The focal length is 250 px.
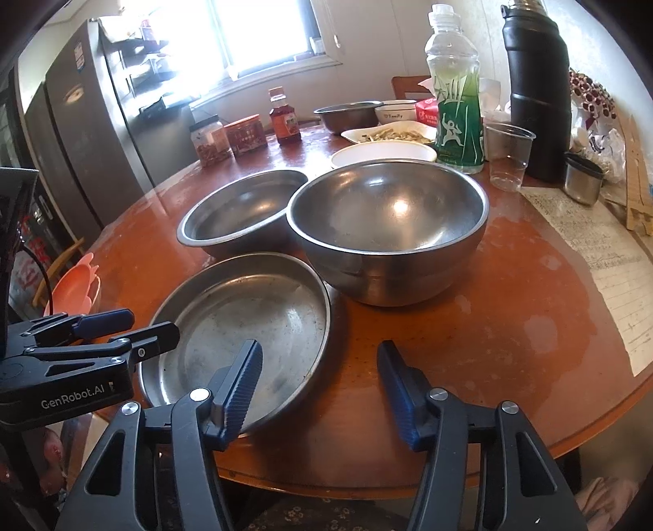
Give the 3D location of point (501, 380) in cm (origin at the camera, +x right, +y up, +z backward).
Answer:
(9.7, -5.5, -10.2)

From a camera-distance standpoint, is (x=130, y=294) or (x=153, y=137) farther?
(x=153, y=137)

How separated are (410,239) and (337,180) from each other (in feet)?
0.222

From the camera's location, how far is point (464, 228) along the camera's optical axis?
0.131 m

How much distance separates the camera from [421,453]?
0.297ft

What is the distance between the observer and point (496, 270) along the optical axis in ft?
0.510

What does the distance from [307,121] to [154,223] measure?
1.165 metres

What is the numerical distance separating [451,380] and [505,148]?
0.815 ft

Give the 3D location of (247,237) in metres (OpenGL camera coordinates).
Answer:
(-0.055, 0.031, -0.179)

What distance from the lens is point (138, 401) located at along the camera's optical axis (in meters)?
0.136

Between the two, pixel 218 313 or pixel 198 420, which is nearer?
pixel 198 420

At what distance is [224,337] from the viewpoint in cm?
16.5

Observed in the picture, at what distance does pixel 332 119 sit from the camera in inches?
19.11

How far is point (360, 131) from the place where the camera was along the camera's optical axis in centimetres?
39.9

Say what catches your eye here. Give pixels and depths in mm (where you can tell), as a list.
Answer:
- plastic cup (508, 157): 199 mm
- paper sheet (604, 253)
- wide steel basin (240, 213): 279 mm
- black flask (536, 90)
- fridge (93, 135)
- deep steel bowl (387, 221): 172 mm

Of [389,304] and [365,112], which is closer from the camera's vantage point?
[389,304]

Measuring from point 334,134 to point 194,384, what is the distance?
0.587 m

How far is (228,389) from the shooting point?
78 mm
